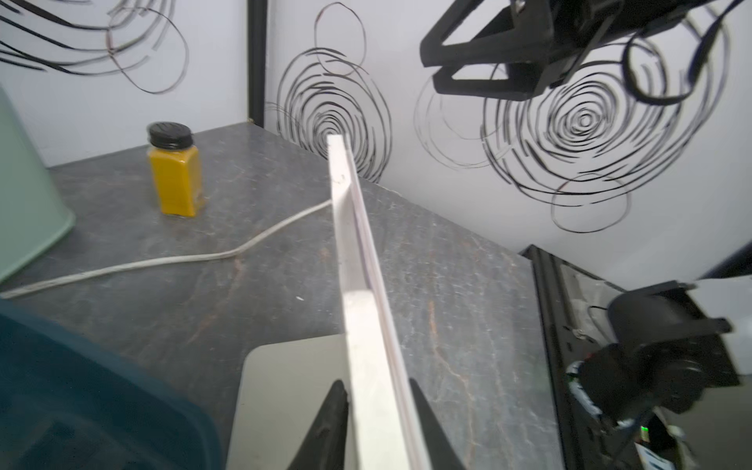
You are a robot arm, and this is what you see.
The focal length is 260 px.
The black cap - up or down from the gripper axis in the wrist image?
A) down B) up
Answer: B
Along the direction of approach, how far does the black cap lie ahead of the tips?
A) 2.3 inches B) 4.8 inches C) 9.9 inches
Answer: C
Align with the black cap: left or right?
A) left B) right
Answer: A
